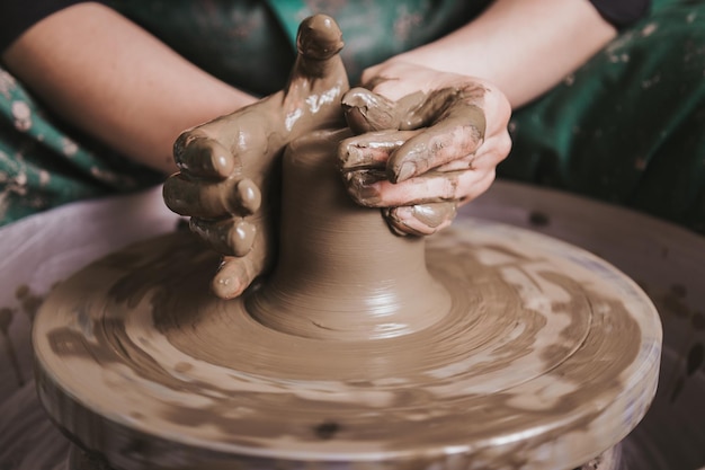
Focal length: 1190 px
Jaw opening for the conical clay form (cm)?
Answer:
11.5
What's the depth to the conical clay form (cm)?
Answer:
66.0
